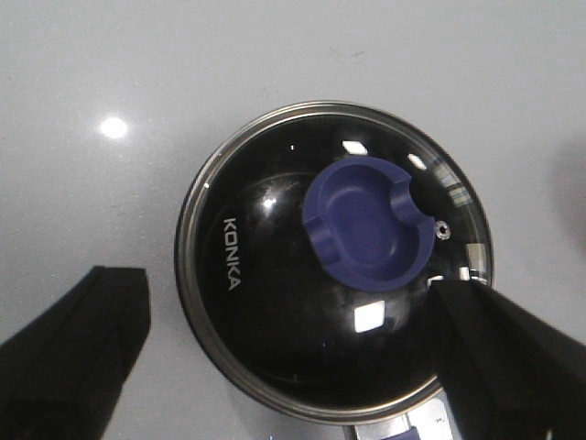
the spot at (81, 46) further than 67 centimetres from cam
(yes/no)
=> No.
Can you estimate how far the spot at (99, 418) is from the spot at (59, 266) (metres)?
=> Approx. 0.251 metres.
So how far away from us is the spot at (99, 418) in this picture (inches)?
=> Approx. 3.1 inches.
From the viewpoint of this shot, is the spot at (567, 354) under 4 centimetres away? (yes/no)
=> No.
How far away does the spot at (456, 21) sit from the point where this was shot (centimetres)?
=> Approx. 41.5 centimetres.
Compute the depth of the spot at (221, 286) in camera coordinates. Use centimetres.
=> Approx. 22.0 centimetres.
